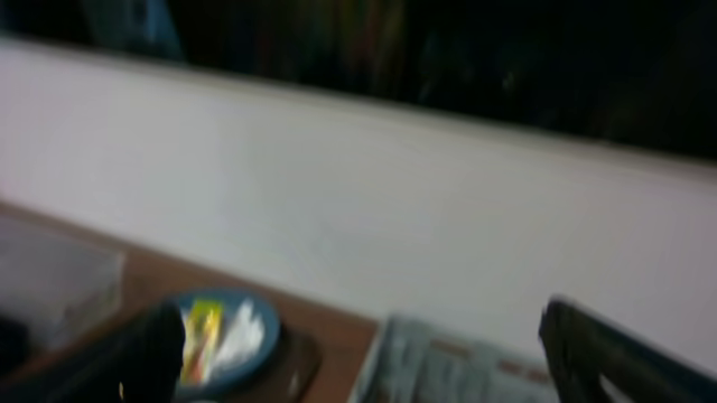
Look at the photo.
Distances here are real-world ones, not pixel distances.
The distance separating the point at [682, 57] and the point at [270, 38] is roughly 59.0 centimeters.
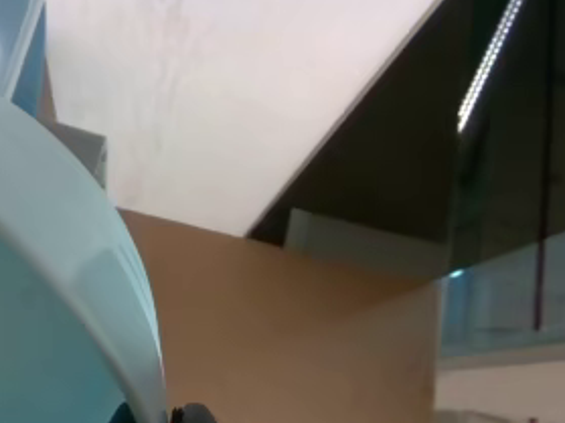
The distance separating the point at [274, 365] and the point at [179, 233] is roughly 31.2 centimeters.
